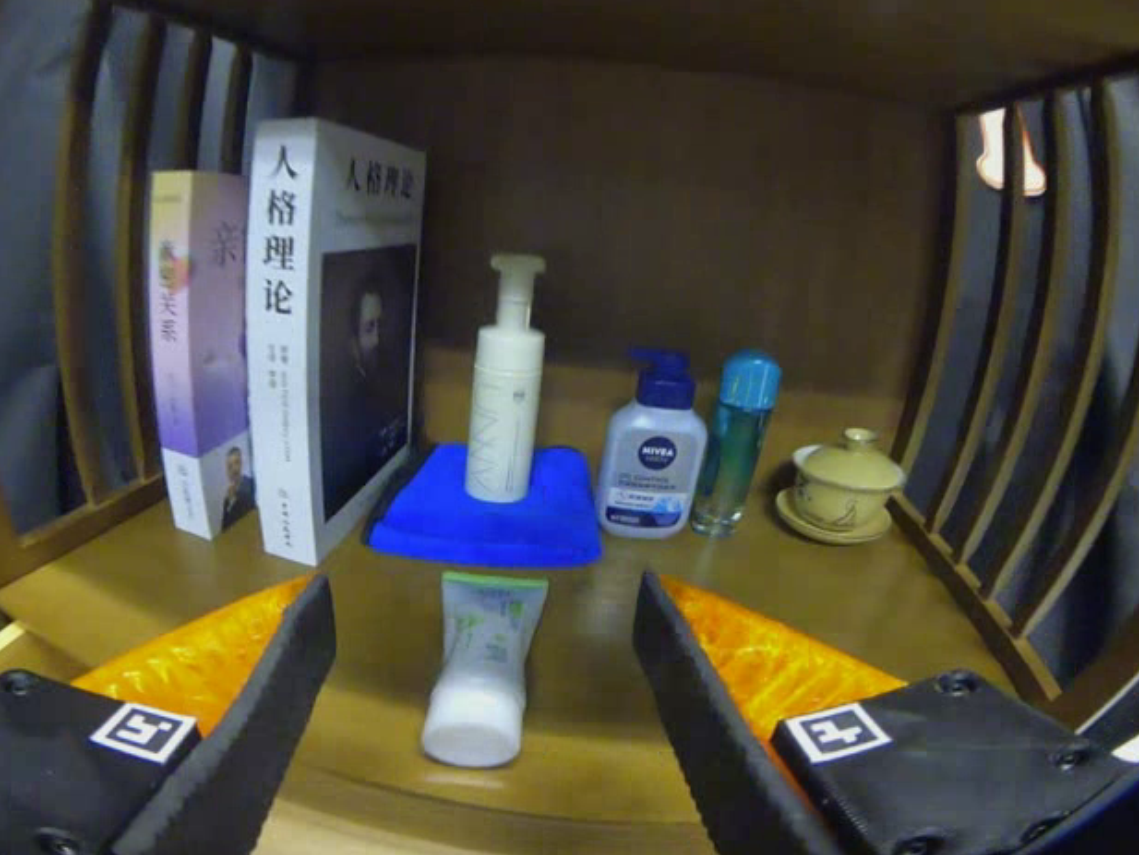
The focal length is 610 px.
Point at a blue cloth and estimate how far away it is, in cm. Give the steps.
Pixel: (486, 512)
Edge pixels: (390, 505), (592, 508)
Size in pixels = sqrt((592 - 390)**2 + (508 - 505)**2) = 202 px
Actual size ~ 12.5 cm
Depth = focal length * actual size / size in pixels = 610 * 12.5 / 202 = 37.7 cm
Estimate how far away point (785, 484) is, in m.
0.448
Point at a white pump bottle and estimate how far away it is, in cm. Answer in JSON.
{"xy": [503, 383], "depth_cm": 36.7}
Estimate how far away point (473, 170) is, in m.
0.452
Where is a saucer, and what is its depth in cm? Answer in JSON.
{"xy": [835, 530], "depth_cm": 34.7}
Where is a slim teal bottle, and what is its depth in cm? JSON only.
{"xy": [735, 442], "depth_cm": 35.7}
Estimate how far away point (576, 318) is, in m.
0.459
